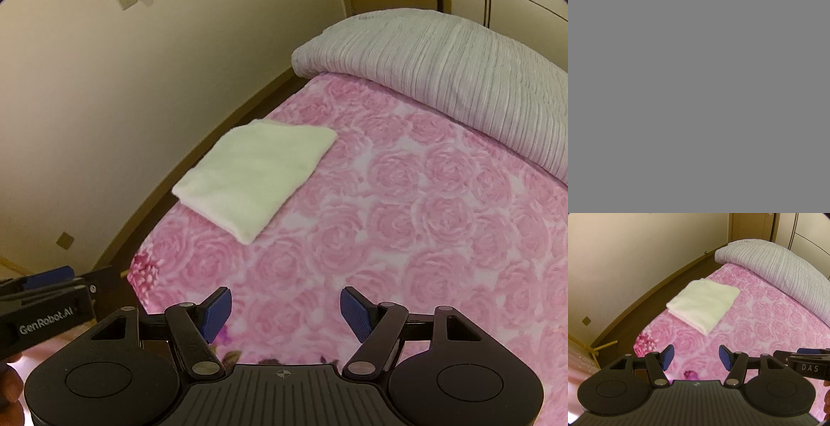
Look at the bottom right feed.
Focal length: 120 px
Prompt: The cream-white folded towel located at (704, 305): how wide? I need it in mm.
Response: about 229 mm

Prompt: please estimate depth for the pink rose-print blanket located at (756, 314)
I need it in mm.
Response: about 558 mm

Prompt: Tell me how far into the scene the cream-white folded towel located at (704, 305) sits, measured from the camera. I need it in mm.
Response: about 532 mm

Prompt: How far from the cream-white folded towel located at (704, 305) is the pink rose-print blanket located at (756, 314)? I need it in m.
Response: about 0.268 m

